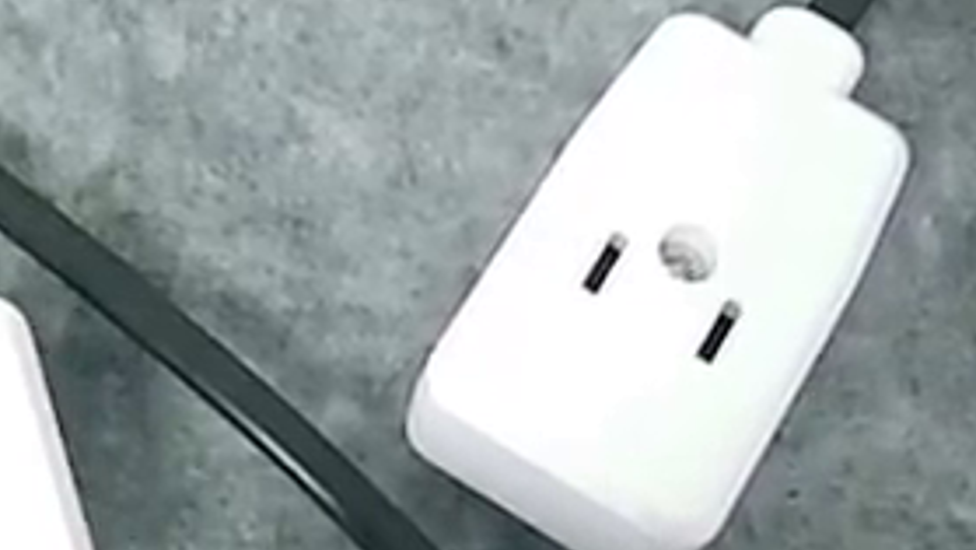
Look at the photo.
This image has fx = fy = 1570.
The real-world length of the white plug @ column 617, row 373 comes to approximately 59 millimeters.
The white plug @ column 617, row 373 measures 29 millimeters across.
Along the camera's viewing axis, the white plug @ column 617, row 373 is 143 millimeters out.
